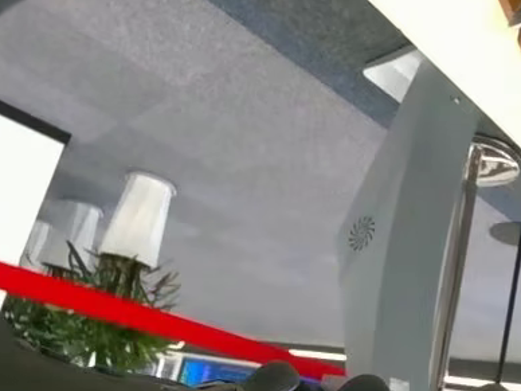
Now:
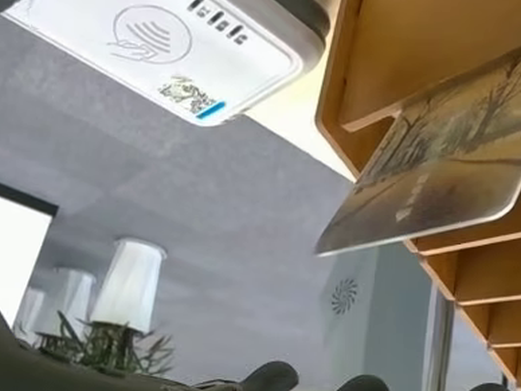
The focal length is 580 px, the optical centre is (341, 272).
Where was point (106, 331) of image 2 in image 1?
[114, 263]
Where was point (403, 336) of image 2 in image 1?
[418, 275]
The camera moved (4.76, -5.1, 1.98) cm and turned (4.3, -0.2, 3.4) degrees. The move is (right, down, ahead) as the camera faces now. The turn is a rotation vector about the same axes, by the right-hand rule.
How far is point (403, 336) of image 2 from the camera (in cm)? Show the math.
Same point in image 1: (418, 275)
Lens distortion: small
With the camera's turn undone = (418, 275) rotated by (-4.3, 0.2, -3.4) degrees = (422, 314)
Shift in y = 314 - 336 = -22 px
Pixels from centre = 314 - 272 = 42 px
Depth = (focal length * move down - pixels from centre * move ahead) / shift = (580 * (-5.1) - 42 * 1.98) / (-22) = (-2958 - 83.16) / (-22) = -3041.16 / (-22) = 138.2 cm
